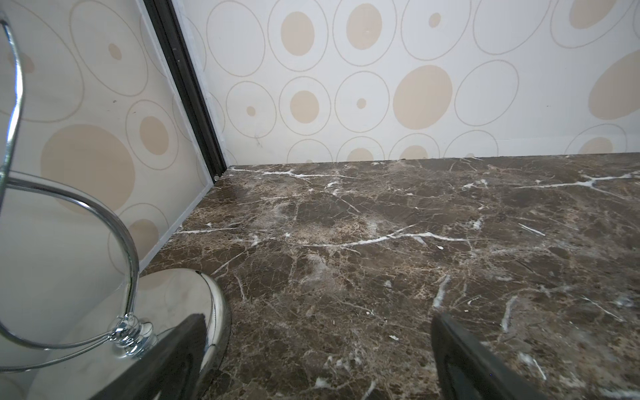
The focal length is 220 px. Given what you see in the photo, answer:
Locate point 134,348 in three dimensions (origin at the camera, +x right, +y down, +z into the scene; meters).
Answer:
(-0.148, 0.113, 0.181)

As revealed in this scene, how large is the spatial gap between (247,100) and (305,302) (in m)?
0.387

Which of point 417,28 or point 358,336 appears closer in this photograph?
point 358,336

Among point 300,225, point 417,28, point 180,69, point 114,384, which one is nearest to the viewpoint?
point 114,384

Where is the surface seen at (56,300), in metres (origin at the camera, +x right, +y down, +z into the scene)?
(-0.284, 0.103, 0.243)

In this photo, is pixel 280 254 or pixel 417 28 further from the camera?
pixel 417 28

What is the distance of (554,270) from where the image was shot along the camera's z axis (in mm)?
229

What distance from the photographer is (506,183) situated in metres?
0.351

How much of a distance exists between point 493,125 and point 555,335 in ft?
1.231

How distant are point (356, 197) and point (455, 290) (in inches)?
6.99

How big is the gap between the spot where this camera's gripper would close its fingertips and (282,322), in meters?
0.135

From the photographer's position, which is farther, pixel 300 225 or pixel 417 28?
pixel 417 28

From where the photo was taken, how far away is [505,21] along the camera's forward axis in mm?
354

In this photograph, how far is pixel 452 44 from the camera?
14.77 inches

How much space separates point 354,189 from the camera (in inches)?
14.76

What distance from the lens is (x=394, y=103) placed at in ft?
1.410

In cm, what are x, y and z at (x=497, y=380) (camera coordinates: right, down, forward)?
(4.8, 4.6, 6.0)

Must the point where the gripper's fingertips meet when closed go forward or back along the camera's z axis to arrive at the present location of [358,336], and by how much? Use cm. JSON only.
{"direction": "forward", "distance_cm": 10.1}

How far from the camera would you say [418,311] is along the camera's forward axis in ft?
0.684

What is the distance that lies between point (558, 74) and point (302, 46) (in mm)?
444

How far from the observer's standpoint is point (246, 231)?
317 millimetres

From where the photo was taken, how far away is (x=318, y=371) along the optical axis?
0.178 metres

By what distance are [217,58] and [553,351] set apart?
575mm

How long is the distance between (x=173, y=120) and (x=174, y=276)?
0.302m

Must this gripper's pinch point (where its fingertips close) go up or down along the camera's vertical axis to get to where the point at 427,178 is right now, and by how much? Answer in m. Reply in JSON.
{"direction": "up", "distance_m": 0.083}

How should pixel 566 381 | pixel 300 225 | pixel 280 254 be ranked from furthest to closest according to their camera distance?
1. pixel 300 225
2. pixel 280 254
3. pixel 566 381

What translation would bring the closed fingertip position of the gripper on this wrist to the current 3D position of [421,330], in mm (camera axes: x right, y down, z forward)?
(90, 57, 100)
